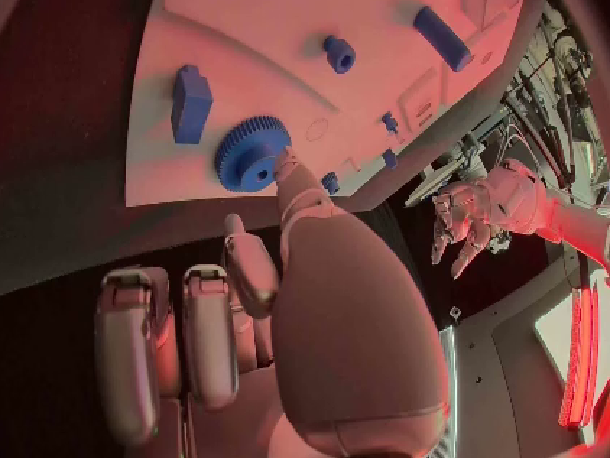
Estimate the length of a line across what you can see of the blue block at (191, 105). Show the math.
Actual size ≈ 3.1 cm
Endpoints: (189, 145), (194, 67)
Apparent size = √((194 − 189)² + (145 − 67)²) = 78 px
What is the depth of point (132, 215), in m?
0.131
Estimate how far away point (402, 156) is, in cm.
35.0
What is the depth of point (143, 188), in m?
0.113
